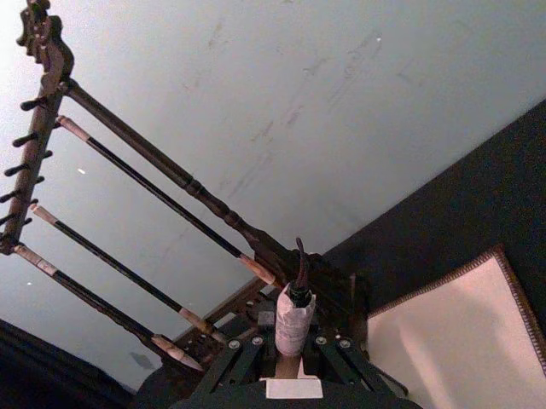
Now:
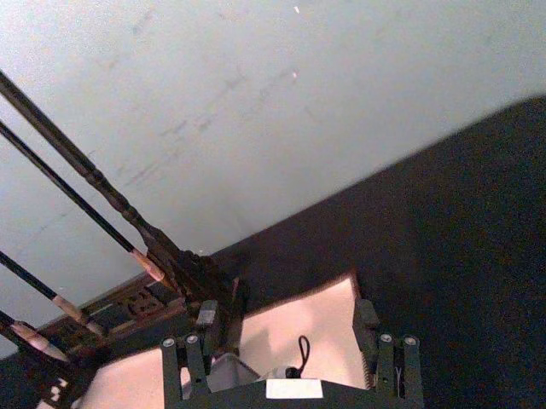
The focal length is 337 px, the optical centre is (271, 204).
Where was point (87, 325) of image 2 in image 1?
[212, 334]
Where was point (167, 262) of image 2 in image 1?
[276, 264]
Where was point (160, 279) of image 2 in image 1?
[272, 282]
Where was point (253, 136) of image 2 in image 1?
[345, 120]
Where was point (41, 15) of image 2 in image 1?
[134, 58]
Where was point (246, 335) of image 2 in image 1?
[374, 335]
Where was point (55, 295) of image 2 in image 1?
[181, 308]
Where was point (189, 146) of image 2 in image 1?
[281, 146]
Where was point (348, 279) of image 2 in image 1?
[493, 259]
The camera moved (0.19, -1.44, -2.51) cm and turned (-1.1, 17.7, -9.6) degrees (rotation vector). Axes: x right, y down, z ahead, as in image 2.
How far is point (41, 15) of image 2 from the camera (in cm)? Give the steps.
Same point in image 1: (134, 58)
Lens distortion: small
Without the rotation = (134, 58) rotated by (1.1, -17.7, 9.6) degrees = (24, -14)
Parallax in y = -14 - 15 = -29 px
Pixels from centre = -14 - 204 = -218 px
Depth = (focal length * move down - pixels from centre * move ahead) / parallax = (337 * (-1.44) - (-218) * (-2.51)) / (-29) = (-485.28 - 547.18) / (-29) = -1032.46 / (-29) = 35.6 cm
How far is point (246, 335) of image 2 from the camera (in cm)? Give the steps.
Same point in image 1: (374, 335)
Lens distortion: small
Without the rotation = (374, 335) rotated by (1.1, -17.7, 9.6) degrees = (245, 329)
Parallax in y = 329 - 335 = -6 px, too small to triangulate
Estimated depth ≈ 33.4 cm
